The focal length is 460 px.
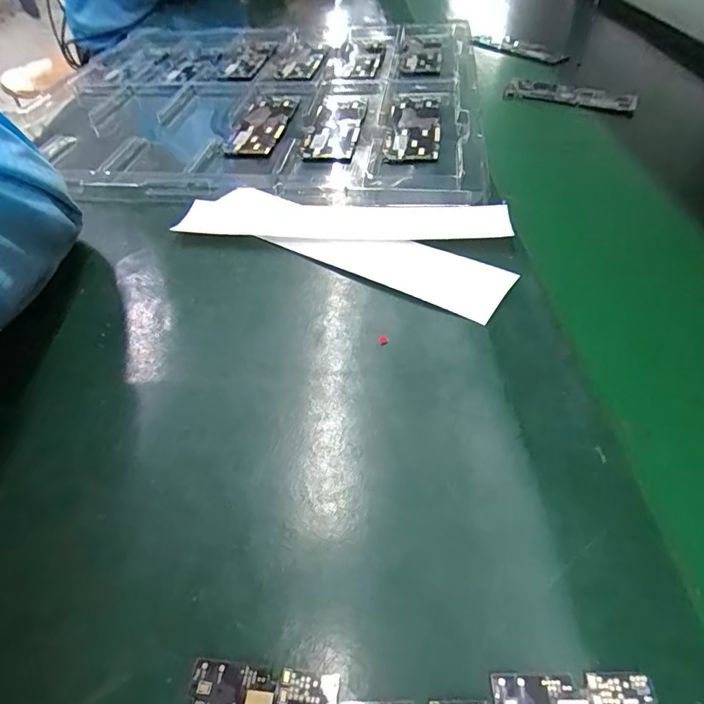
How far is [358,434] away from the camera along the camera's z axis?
0.678ft

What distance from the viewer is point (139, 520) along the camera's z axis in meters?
0.181

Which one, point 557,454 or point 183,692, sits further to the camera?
point 557,454

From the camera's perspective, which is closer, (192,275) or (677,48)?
(192,275)

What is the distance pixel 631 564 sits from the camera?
156 mm

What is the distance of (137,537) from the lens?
0.578 ft

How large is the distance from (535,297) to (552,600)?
0.497ft

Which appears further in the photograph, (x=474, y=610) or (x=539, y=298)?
(x=539, y=298)

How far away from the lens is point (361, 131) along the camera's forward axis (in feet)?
1.335

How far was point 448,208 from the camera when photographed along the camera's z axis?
0.315 metres

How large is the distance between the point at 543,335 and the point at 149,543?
0.656ft

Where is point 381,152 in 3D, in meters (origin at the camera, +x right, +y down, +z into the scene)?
(0.024, -0.159, 0.368)

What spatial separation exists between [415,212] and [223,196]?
0.450 ft

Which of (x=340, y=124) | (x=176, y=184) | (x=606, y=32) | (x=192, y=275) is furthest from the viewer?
(x=606, y=32)

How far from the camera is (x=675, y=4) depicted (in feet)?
2.395

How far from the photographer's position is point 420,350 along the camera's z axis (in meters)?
0.234

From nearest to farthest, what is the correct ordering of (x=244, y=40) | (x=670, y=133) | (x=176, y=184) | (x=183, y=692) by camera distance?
1. (x=183, y=692)
2. (x=176, y=184)
3. (x=670, y=133)
4. (x=244, y=40)

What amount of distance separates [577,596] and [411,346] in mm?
128

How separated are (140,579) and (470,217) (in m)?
0.281

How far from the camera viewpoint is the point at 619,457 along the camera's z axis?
0.184 meters

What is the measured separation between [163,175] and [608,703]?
389 mm

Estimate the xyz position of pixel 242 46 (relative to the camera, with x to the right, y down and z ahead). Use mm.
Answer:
(-133, -374, 569)

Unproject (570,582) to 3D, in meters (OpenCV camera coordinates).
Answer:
(0.075, 0.080, 0.156)
